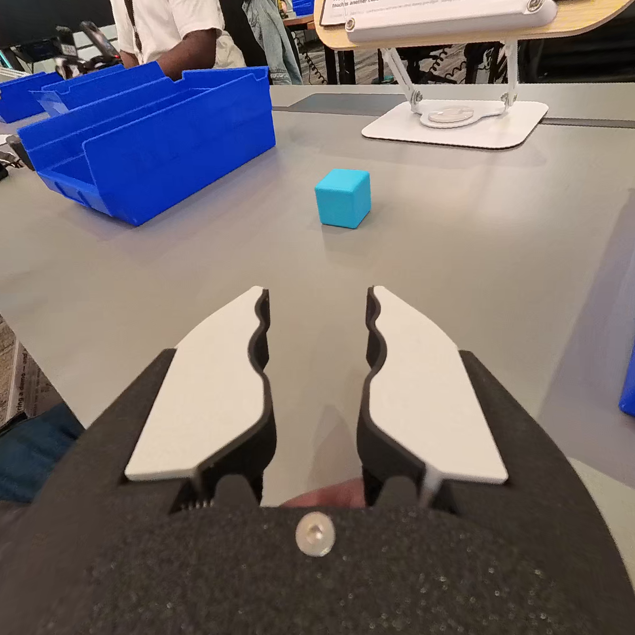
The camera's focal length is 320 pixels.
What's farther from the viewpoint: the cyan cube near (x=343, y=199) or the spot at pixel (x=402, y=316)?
cyan cube near (x=343, y=199)
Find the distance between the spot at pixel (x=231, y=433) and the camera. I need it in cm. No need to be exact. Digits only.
7
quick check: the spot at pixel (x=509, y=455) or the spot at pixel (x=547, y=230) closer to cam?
spot at pixel (x=509, y=455)
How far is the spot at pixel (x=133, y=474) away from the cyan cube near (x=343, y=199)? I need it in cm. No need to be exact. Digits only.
28
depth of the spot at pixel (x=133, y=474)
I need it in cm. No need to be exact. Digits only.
6
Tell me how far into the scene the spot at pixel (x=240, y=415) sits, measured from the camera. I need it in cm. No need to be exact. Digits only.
7
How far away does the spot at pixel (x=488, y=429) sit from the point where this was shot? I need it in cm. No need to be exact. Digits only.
7
